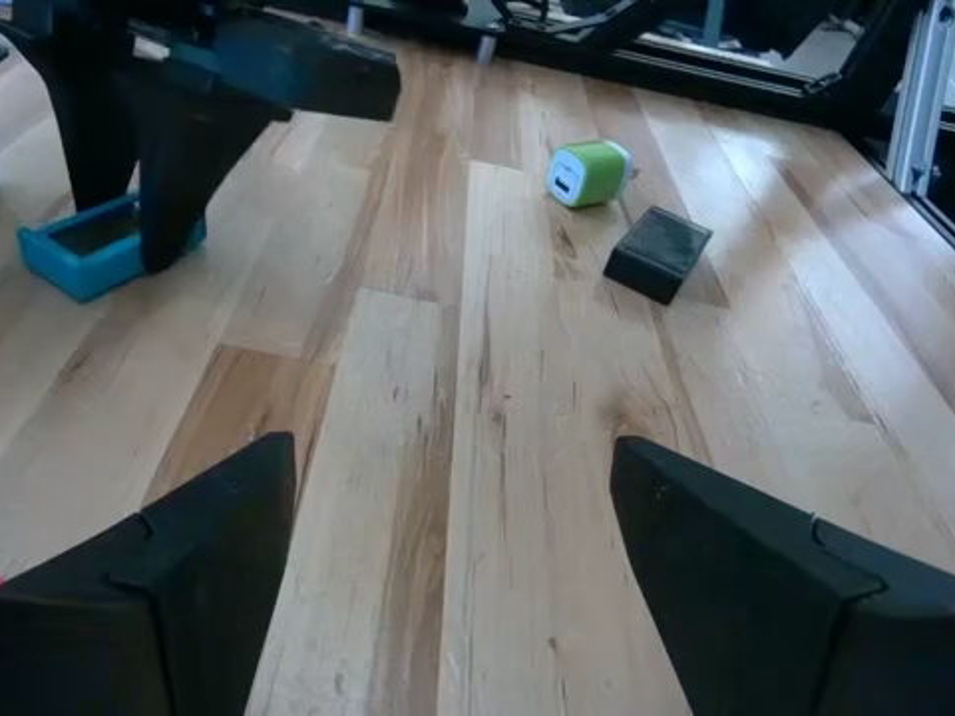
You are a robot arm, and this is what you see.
forward distance from the jaw tips along the approach axis to the black block at pixel [655, 257]: 20.5 centimetres
lateral correction for the black block at pixel [655, 257]: right
